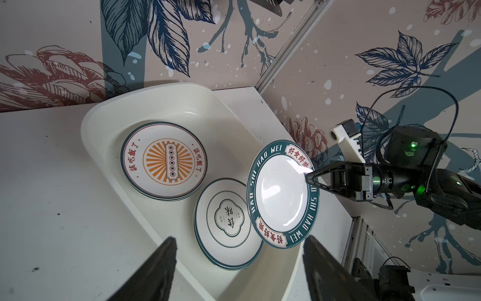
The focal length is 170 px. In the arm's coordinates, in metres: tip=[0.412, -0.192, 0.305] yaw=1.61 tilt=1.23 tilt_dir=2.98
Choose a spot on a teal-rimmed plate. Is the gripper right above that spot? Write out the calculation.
Teal-rimmed plate: at (228, 238)
Where the gripper would land: (153, 284)
Error right in the picture ≈ 0.131 m
Error up in the picture ≈ 0.079 m
Picture right, in the arm's axes = (cos(yaw), sin(yaw)) = (cos(1.61), sin(1.61)) = (-0.039, 0.999)
Picture up, in the arm's axes = (-sin(yaw), cos(yaw)) = (-0.999, -0.039)
Move = error right × picture right + error up × picture up = 0.131 × (-0.039, 0.999) + 0.079 × (-0.999, -0.039) = (-0.084, 0.128) m
Goal = tip + move = (0.412, -0.192) + (-0.084, 0.128) = (0.328, -0.064) m
Length of the move = √((-0.084)² + 0.128²) = 0.153 m
Lined up (within 0.02 m)? 0.153 ≥ 0.02, so no
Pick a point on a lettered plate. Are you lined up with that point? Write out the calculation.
Lettered plate: at (283, 199)
Where the gripper would land: (153, 284)
Error right in the picture ≈ 0.177 m
Error up in the picture ≈ 0.119 m
Picture right, in the arm's axes = (cos(yaw), sin(yaw)) = (cos(1.61), sin(1.61)) = (-0.039, 0.999)
Picture up, in the arm's axes = (-sin(yaw), cos(yaw)) = (-0.999, -0.039)
Move = error right × picture right + error up × picture up = 0.177 × (-0.039, 0.999) + 0.119 × (-0.999, -0.039) = (-0.126, 0.172) m
Goal = tip + move = (0.412, -0.192) + (-0.126, 0.172) = (0.286, -0.020) m
Length of the move = √((-0.126)² + 0.172²) = 0.213 m
Lined up (within 0.02 m)? 0.213 ≥ 0.02, so no
